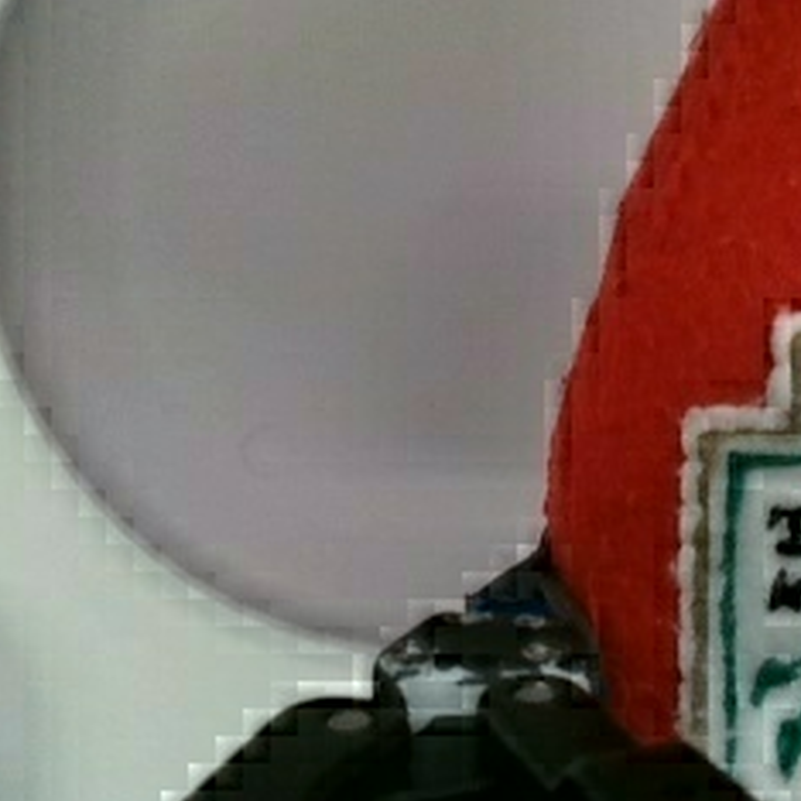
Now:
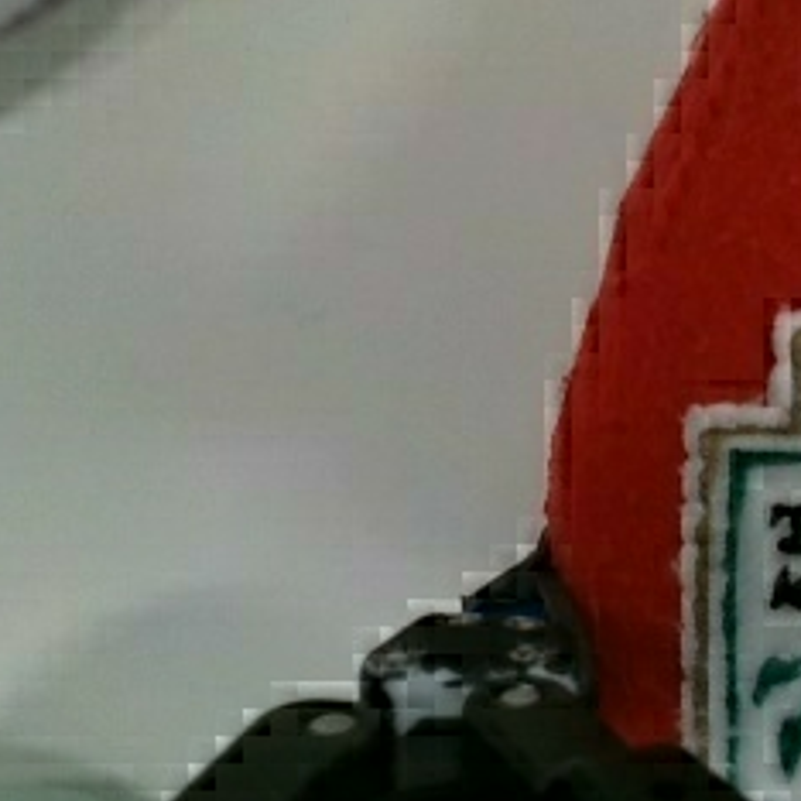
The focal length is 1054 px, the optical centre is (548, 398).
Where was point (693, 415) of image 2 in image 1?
moved
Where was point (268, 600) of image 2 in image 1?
out of view
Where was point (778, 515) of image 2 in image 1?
moved
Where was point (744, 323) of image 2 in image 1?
moved
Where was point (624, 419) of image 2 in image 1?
moved
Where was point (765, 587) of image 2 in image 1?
moved
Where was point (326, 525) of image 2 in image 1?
out of view
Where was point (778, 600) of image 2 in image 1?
moved
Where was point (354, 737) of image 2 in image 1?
on the gripper
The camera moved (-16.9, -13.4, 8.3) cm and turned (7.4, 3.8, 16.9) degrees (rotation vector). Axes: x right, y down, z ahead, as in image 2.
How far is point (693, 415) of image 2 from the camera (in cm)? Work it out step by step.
Match in image 1: it moved, so can't triangulate
Estimated depth ≈ 12.8 cm
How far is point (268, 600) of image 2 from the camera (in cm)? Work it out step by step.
Match in image 1: out of view, so can't triangulate
Estimated depth ≈ 20.9 cm
